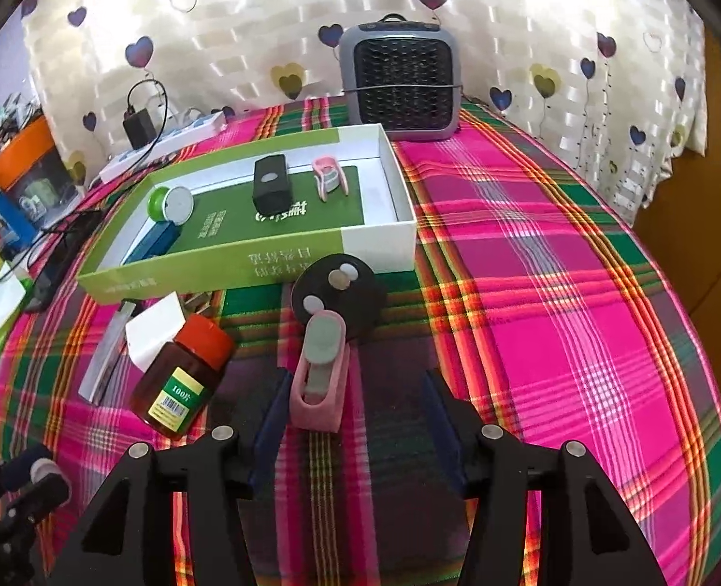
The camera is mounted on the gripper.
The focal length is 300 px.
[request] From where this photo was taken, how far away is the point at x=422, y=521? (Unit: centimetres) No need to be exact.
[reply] The point at x=422, y=521 sits about 9 centimetres away.
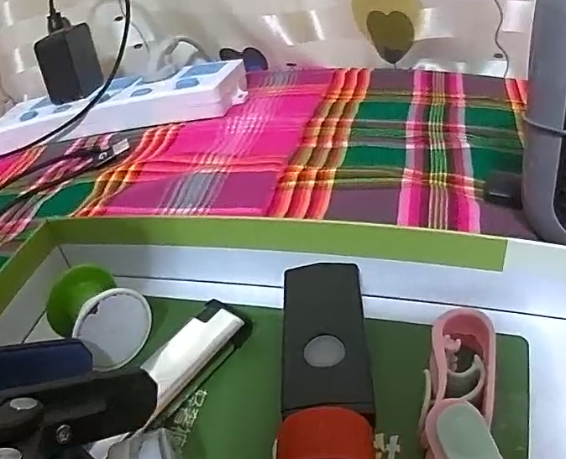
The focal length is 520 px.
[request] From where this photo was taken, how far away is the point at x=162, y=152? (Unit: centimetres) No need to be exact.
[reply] The point at x=162, y=152 sits about 36 centimetres away.
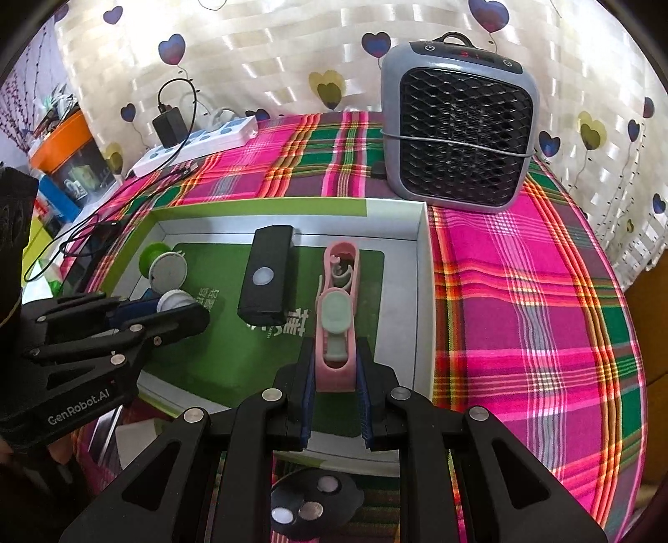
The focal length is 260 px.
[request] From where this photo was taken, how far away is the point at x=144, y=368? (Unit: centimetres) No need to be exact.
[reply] The point at x=144, y=368 sits about 14 centimetres away.
